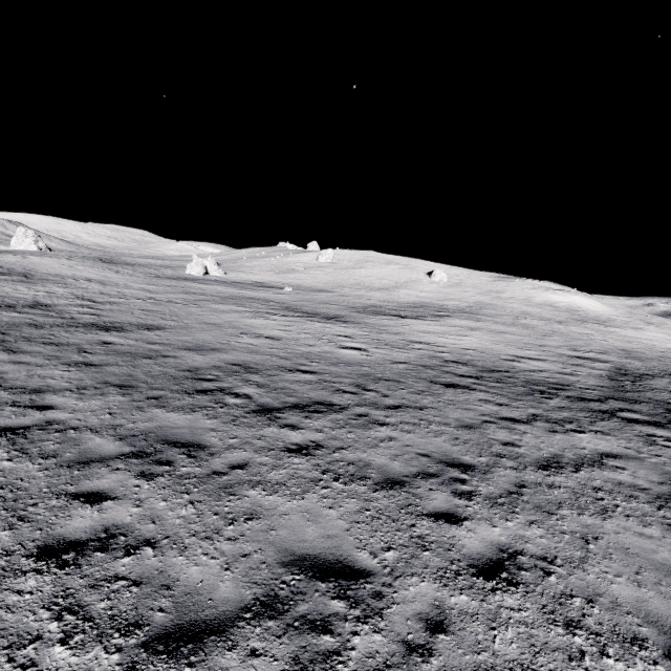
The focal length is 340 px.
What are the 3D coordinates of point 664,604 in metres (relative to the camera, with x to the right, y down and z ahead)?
(4.49, 3.67, 4.58)

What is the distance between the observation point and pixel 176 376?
11.0 m

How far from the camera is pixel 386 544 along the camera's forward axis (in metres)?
5.04

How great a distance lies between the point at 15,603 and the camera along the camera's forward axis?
364cm

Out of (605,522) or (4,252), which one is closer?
(605,522)

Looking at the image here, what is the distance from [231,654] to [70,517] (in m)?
3.20

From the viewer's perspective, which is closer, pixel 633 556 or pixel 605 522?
pixel 633 556

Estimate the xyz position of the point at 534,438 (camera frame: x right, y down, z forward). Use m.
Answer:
(5.59, 2.90, 9.44)

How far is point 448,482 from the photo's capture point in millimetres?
6824

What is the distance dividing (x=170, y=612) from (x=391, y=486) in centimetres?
400

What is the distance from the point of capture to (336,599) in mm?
4105

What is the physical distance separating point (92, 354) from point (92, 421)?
229 inches

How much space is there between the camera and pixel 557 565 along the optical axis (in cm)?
503

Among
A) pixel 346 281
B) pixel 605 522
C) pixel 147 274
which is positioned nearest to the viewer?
pixel 605 522

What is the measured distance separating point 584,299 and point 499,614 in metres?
72.6

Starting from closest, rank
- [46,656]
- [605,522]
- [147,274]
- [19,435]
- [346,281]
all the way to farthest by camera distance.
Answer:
[46,656] → [605,522] → [19,435] → [147,274] → [346,281]

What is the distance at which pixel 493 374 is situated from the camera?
637 inches

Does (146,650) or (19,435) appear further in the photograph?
(19,435)

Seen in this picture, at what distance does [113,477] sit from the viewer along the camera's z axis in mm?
5809

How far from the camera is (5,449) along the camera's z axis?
20.4 ft

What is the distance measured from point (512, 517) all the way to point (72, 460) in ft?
26.3

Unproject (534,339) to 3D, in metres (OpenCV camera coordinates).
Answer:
(17.47, 0.32, 29.50)

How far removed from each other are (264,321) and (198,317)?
166 inches
